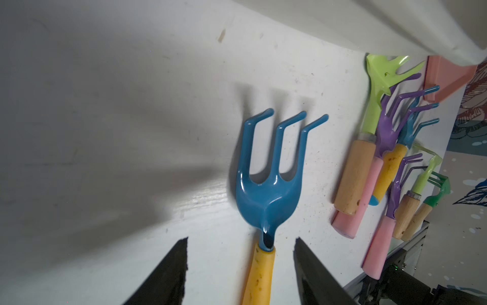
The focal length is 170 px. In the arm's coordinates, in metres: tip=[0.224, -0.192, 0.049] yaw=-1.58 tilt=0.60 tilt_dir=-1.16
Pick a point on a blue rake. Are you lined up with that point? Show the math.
Blue rake: pixel (266, 189)
Going straight down, the gripper lands at: (213, 211)
Gap right in the picture ≈ 0.043 m
Gap up in the picture ≈ 0.007 m
Picture right, in the arm's axes = (cos(yaw), sin(yaw)) = (cos(-1.58), sin(-1.58)) = (-0.009, -1.000)
Picture up, in the arm's axes = (-sin(yaw), cos(yaw)) = (1.000, -0.009)
Move = gap right × picture right + gap up × picture up = 0.043 × (-0.009, -1.000) + 0.007 × (1.000, -0.009) = (0.007, -0.043) m
New position = tip + move = (0.224, -0.192) + (0.007, -0.043) = (0.231, -0.235) m
Distance to move = √(0.007² + (-0.043)²) = 0.044 m
Lined up (within 0.02 m)? 0.044 ≥ 0.02, so no
